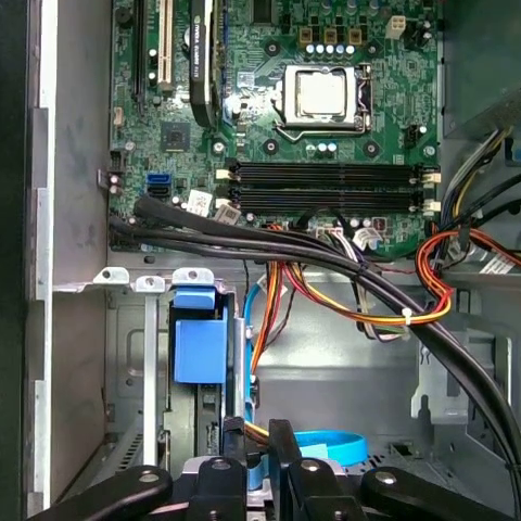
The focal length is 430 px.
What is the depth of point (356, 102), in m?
0.315
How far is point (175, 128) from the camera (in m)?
0.318
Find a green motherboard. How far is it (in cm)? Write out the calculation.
Location: (267, 37)
Opposite edges: (111, 107), (436, 107)
Span in the image = 436 - 111 = 325 px
Physical span ~ 24.3 cm
Depth = focal length * physical span / span in the image = 430 * 24.3 / 325 = 32.2 cm
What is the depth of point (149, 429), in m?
0.182
